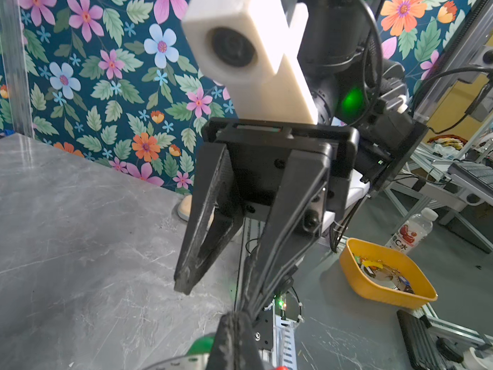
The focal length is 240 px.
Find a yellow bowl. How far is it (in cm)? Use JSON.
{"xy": [357, 247], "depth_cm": 71.1}
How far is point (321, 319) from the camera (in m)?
0.539
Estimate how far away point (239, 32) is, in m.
0.094
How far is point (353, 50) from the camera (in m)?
0.180
